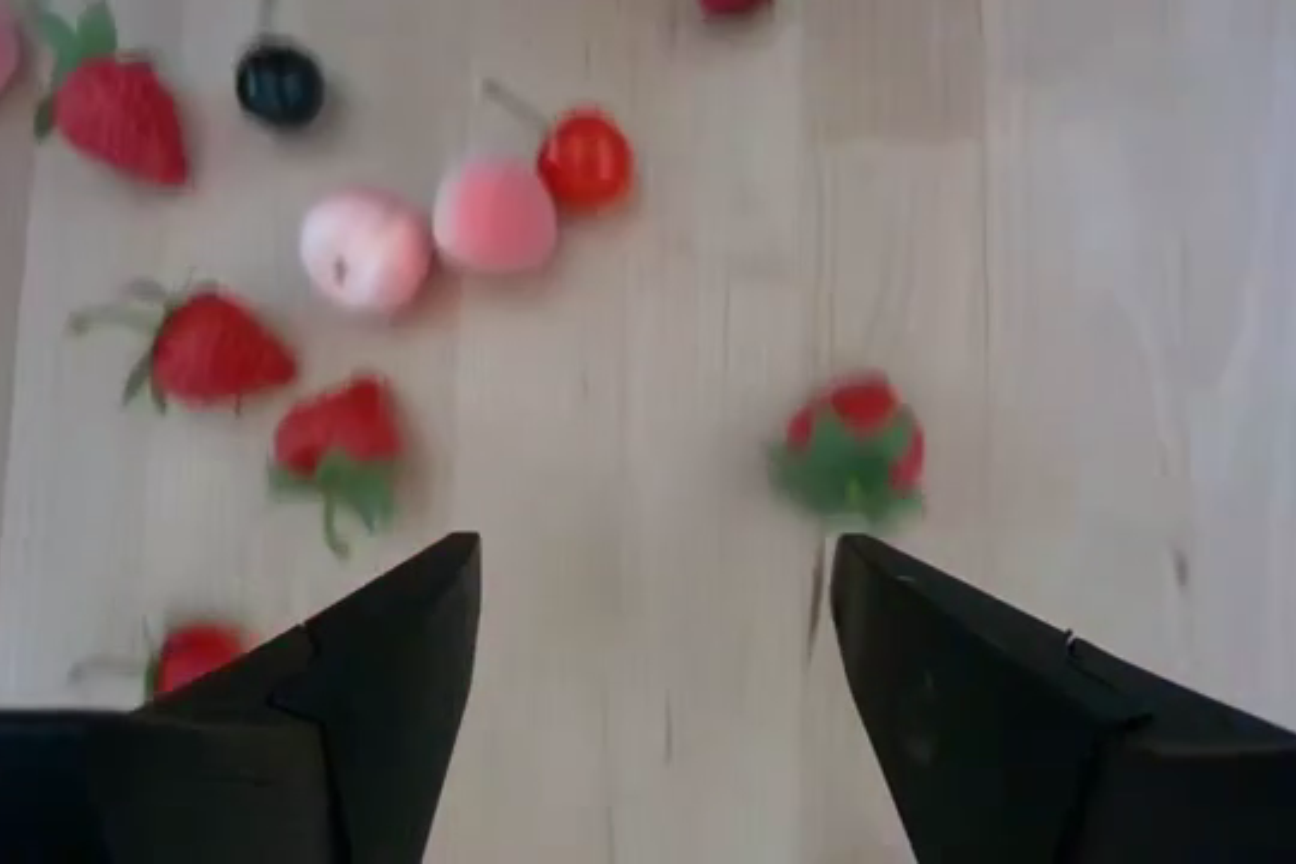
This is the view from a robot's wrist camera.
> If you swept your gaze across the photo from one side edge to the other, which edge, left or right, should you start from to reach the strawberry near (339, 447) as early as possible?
Left.
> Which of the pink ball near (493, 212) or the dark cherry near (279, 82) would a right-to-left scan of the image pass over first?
The pink ball.
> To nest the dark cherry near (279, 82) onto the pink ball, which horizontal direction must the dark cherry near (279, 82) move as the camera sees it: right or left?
Right.
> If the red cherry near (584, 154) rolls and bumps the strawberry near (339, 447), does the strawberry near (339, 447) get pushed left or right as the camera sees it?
Left.
